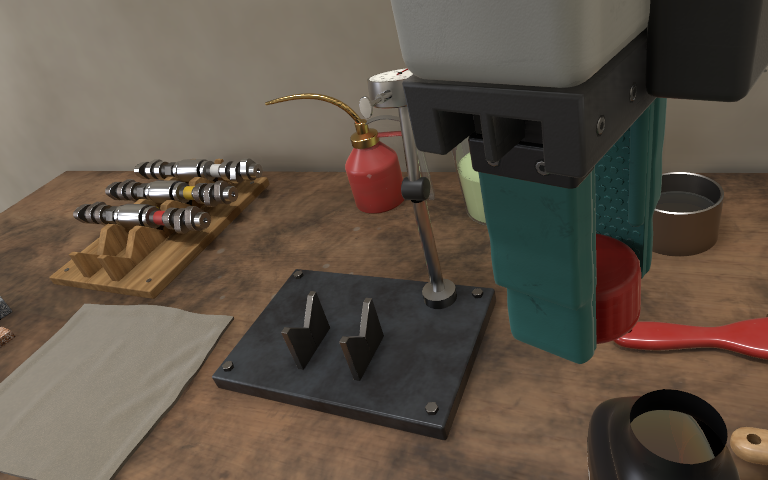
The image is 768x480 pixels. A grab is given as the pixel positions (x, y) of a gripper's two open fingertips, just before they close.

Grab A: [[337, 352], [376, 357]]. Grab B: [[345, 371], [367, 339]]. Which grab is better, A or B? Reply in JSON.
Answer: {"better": "A", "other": "slips"}

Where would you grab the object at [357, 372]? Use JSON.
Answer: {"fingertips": [[357, 327], [387, 329]]}

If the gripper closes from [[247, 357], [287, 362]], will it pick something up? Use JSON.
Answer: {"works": false, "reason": "finger_hits_object"}

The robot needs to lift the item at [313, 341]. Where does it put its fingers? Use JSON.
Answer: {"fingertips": [[298, 313], [336, 329]]}

